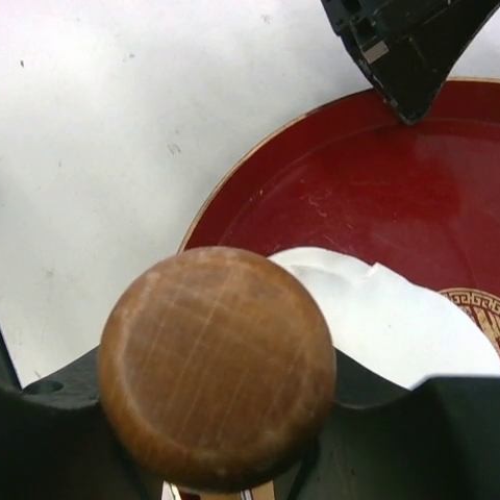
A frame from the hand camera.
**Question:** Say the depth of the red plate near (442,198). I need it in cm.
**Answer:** 25.3 centimeters.

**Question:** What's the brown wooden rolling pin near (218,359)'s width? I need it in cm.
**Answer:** 3.8 centimeters.

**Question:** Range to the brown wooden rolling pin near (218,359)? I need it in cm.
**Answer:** 7.0 centimeters.

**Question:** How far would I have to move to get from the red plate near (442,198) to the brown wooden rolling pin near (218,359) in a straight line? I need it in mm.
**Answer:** 225 millimeters.

